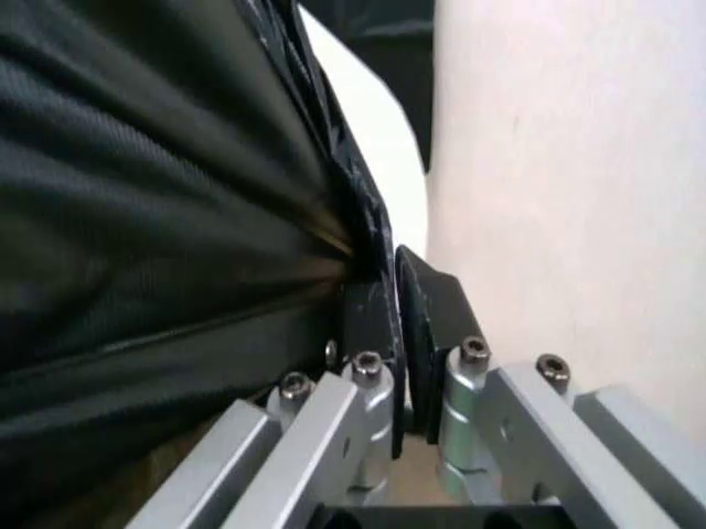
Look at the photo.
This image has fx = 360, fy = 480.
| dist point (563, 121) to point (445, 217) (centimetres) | 14.9 |
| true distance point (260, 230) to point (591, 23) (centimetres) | 36.3 |
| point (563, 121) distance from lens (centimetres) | 36.4 |
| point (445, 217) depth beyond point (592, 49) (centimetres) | 12.6 |
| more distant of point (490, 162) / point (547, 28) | point (490, 162) |
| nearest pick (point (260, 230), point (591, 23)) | point (260, 230) |
